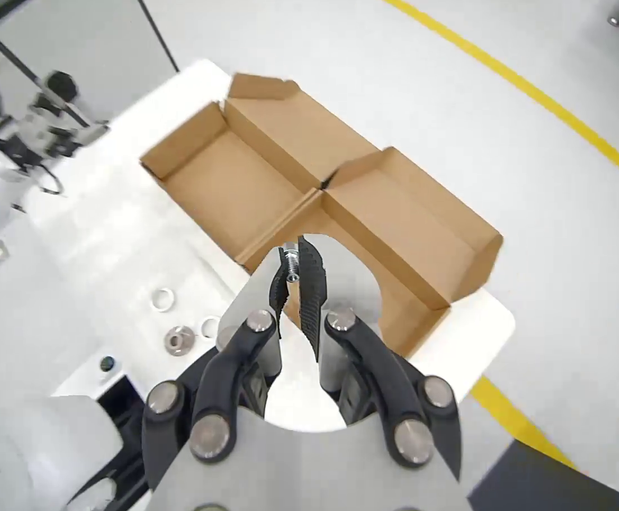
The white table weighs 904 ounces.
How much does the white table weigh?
The white table weighs 904 ounces.
If I'm looking through this camera, how far away is the spot at (64, 176)?
Approximately 0.629 metres.
I need the actual distance from the spot located at (178, 339) to the spot at (64, 176), not the on-screen one.
I'd say 0.504 metres.
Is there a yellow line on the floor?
Yes, there is.
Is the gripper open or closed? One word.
Closed
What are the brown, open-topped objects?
They are cardboard boxes.
How far into the scene is the spot located at (178, 339), counting from the camera?
0.498 metres, roughly.
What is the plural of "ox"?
Oxen
Where along the depth axis is the spot at (582, 478), counting from the camera?
Looks like 0.695 metres.
